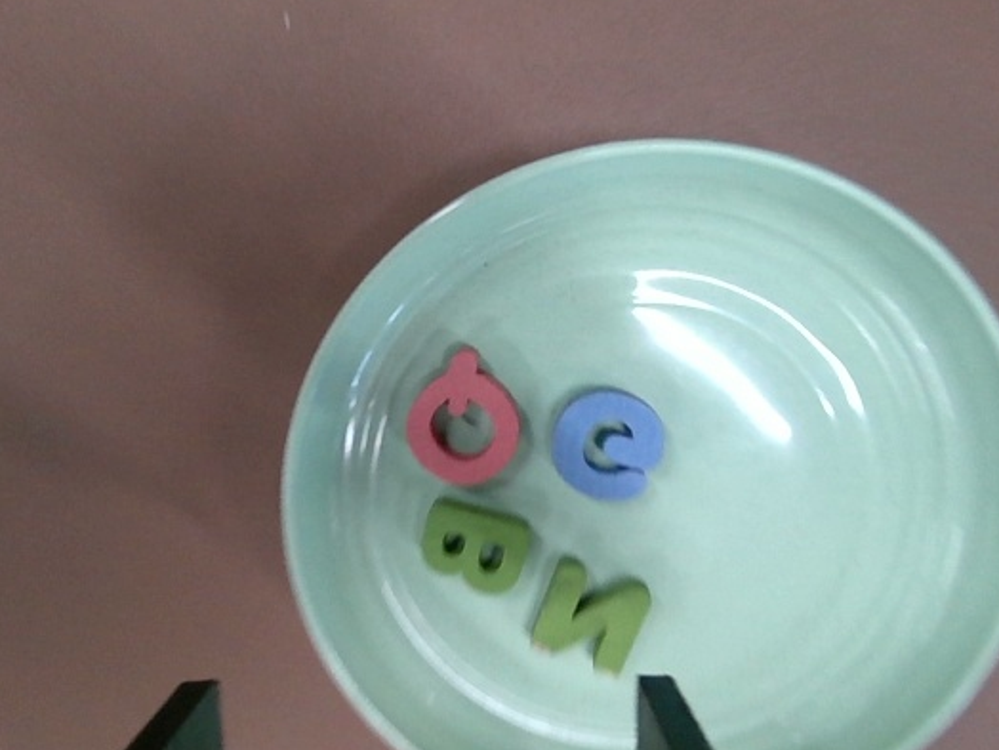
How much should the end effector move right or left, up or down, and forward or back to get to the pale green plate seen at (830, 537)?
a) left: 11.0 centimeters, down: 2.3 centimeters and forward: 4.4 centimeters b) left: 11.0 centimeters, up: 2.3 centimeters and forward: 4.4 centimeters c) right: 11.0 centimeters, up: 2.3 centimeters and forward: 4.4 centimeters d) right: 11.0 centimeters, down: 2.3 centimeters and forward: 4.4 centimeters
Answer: c
